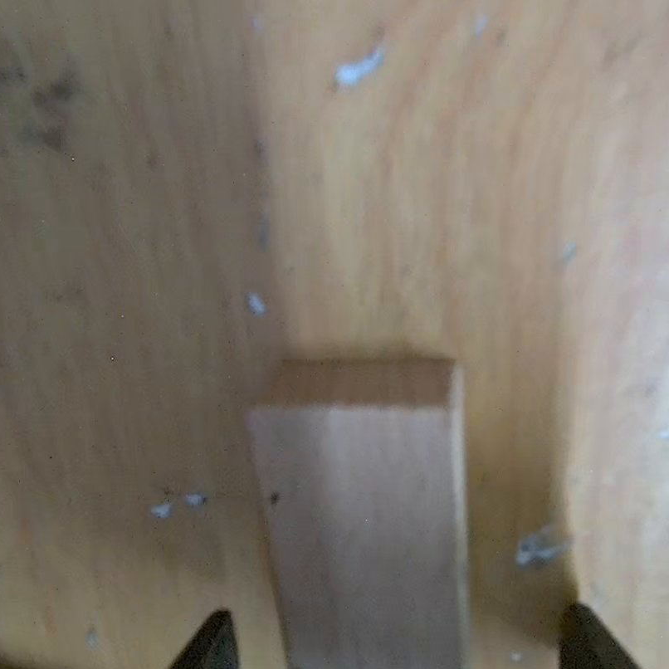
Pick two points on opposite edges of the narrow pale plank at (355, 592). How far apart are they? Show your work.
Actual size ≈ 2.9 cm
Endpoints: (278, 595), (465, 590)
Size in the image = sqrt((465 - 278)^2 + (595 - 590)^2) = 187 px
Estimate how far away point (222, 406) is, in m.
0.092
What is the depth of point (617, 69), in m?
0.068
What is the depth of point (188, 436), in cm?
9.5
